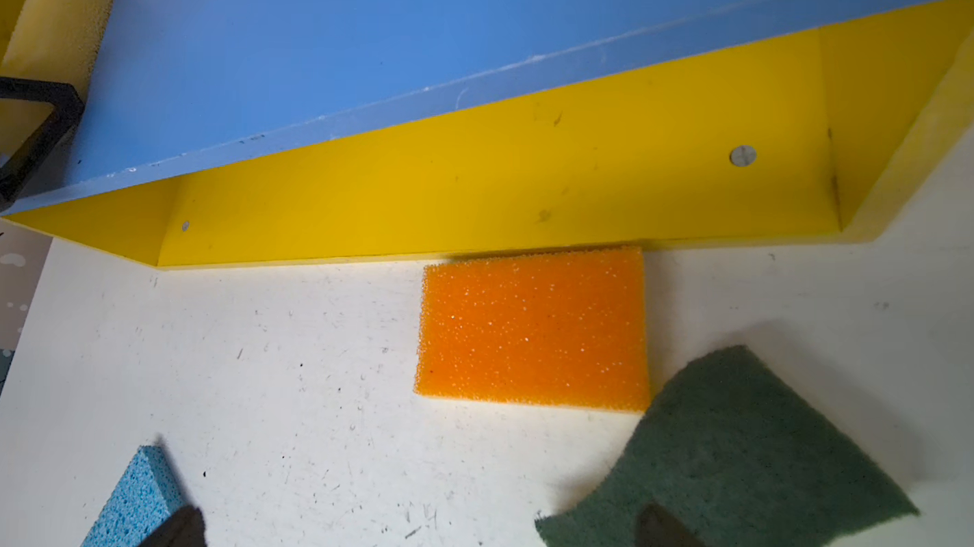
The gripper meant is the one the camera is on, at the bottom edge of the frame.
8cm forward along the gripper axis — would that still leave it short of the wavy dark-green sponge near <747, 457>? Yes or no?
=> No.
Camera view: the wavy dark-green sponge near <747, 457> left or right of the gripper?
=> Right.
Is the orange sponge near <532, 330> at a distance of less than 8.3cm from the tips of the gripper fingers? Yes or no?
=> No.
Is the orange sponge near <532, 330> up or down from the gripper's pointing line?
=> Down.
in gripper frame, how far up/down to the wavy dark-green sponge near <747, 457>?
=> 4.5cm down.
